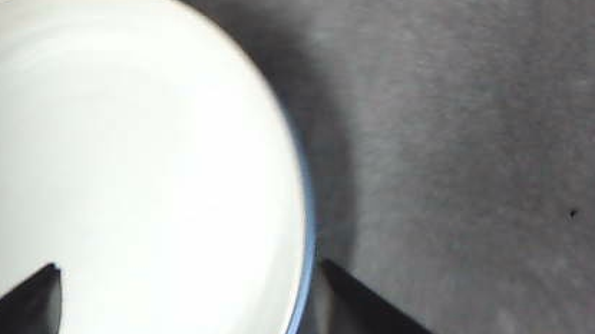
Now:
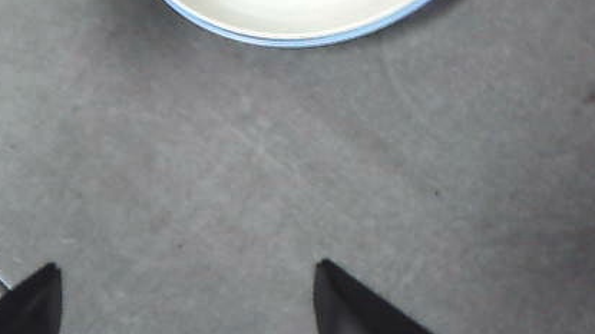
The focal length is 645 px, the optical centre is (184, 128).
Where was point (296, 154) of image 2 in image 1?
out of view
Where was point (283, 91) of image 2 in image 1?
out of view
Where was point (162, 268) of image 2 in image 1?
out of view
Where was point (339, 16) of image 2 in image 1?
out of view
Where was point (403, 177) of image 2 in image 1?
out of view
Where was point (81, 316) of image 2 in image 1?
out of view
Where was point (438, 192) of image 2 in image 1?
out of view
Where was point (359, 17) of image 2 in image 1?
out of view
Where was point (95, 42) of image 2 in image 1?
out of view
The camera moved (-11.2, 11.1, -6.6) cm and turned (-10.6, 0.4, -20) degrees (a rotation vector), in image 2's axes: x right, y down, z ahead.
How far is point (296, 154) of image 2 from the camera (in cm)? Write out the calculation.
In image 1: out of view, so can't triangulate
Depth ~ 32.3 cm
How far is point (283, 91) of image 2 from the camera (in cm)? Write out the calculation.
In image 1: out of view, so can't triangulate
Depth ~ 33.3 cm
